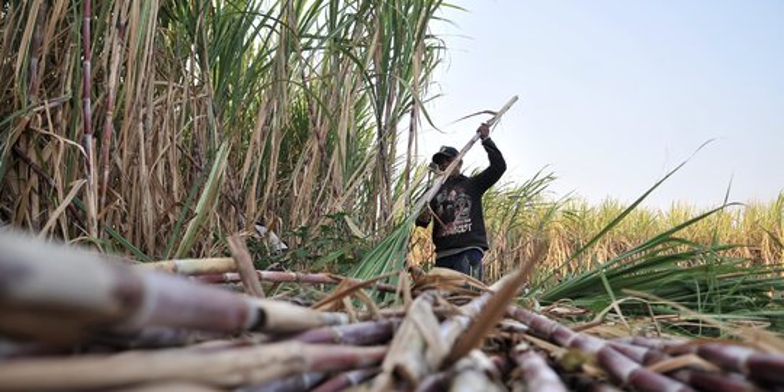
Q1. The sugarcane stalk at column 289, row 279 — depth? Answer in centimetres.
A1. The camera sees the sugarcane stalk at column 289, row 279 at a depth of 309.7 cm.

